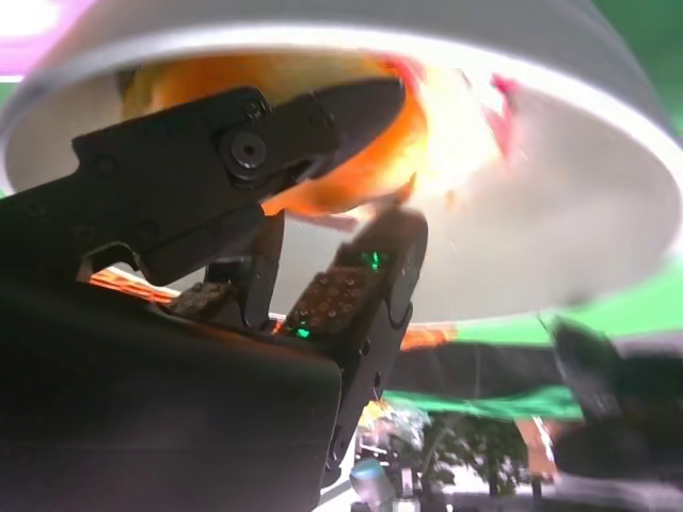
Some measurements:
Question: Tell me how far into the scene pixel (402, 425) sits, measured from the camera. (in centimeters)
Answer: 96.9 cm

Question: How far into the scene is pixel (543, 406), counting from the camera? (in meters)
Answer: 1.028 m

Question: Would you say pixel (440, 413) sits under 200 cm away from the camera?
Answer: yes

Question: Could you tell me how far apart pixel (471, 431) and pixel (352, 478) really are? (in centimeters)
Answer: 283.4 cm

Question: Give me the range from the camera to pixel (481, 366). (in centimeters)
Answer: 98.8 cm

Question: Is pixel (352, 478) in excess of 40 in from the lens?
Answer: yes

